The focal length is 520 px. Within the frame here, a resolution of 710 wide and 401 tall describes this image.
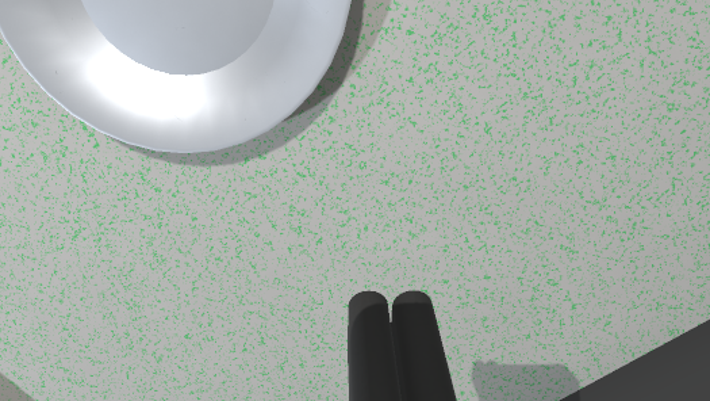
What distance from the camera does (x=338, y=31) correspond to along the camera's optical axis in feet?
1.029

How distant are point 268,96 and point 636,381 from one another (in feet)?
1.145

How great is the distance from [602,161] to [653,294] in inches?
4.66

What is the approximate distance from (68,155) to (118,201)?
0.048 meters

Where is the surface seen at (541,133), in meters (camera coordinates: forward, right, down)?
(0.357, 0.127, -0.046)

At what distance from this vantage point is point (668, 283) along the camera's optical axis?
0.398 meters

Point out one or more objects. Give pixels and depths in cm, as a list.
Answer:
- plate (172, 31): 33.5 cm

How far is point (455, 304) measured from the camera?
0.411 metres

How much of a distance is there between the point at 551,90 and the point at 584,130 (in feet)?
0.124

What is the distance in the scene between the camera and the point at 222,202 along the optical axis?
0.385 metres

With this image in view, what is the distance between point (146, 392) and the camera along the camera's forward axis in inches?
17.97

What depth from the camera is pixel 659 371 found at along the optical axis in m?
0.403

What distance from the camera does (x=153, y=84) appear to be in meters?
0.346

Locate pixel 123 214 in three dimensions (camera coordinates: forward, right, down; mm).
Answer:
(392, -175, 11)

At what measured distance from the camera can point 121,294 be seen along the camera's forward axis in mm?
419
